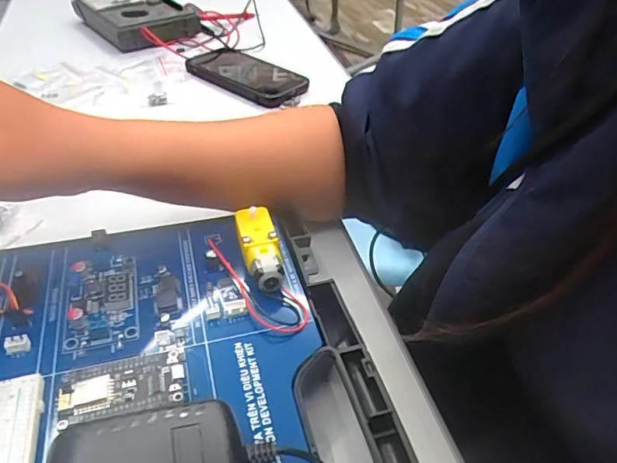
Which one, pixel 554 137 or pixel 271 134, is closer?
pixel 554 137

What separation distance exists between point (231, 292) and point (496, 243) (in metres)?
0.157

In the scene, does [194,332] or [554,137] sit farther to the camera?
[194,332]

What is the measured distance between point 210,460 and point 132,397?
2.39 inches

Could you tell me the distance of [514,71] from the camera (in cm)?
23.2

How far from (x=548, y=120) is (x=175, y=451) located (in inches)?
8.67

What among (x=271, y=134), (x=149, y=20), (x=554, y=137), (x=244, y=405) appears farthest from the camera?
(x=149, y=20)

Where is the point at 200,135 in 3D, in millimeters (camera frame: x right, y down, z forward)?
(-69, -61, 304)

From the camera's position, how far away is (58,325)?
0.273 metres

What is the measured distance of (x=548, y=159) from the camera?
230 mm

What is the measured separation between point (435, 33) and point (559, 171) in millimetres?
120

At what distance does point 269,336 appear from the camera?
0.279m

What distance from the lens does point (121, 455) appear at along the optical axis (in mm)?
189

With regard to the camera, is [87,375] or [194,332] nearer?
[87,375]

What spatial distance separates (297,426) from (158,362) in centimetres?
7.8

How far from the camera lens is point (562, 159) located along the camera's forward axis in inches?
8.59

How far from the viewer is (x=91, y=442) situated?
0.628ft

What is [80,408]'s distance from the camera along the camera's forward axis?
0.226 m

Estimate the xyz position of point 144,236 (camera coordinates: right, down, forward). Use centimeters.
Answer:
(-11.0, 0.3, 32.1)

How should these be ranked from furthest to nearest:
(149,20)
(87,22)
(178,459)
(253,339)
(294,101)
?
1. (87,22)
2. (149,20)
3. (294,101)
4. (253,339)
5. (178,459)

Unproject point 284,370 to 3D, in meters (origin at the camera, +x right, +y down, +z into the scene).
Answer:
(-0.013, 0.077, 0.264)

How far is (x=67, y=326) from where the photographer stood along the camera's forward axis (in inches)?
10.70

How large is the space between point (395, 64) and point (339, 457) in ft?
0.784
